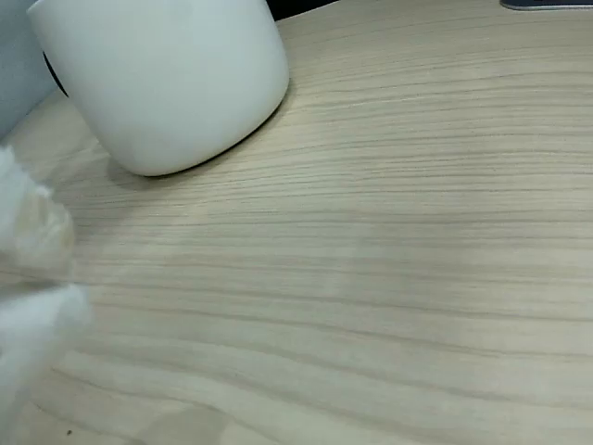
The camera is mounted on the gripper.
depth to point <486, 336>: 0.09 m
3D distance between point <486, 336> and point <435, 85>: 0.10 m
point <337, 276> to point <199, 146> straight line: 0.08 m
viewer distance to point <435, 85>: 0.17 m
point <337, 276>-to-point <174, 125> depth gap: 0.05 m
